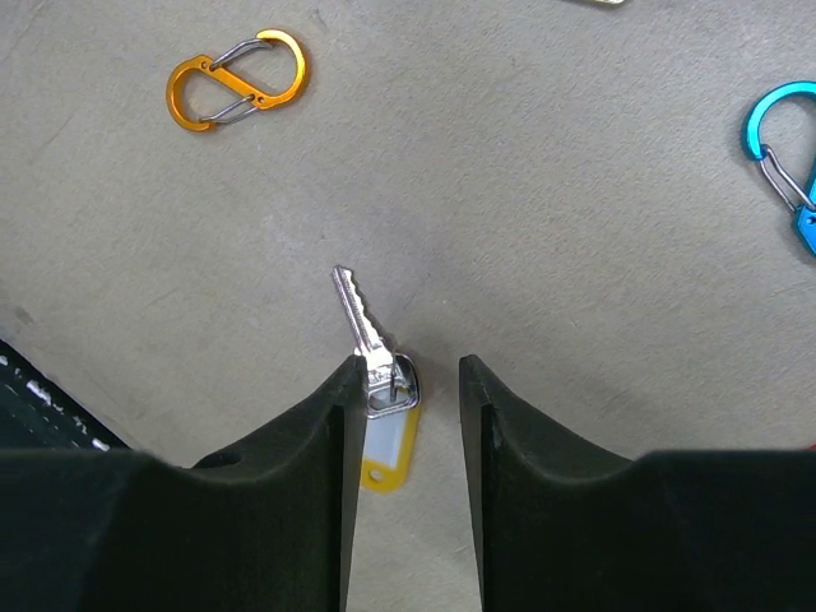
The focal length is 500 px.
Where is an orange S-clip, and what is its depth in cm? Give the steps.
Pixel: (259, 101)
Edges: (225, 52), (248, 114)
Span in the image = √((248 - 225)² + (114 - 52)²) = 66 px
Actual span ≈ 2.0 cm
Depth = focal length × actual span / span in the image = 500 × 2.0 / 66 = 15.2 cm
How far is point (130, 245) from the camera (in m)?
0.189
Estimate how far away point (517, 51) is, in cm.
14.2
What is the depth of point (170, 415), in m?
0.202
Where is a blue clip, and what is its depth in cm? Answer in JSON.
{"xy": [763, 158], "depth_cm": 12.8}
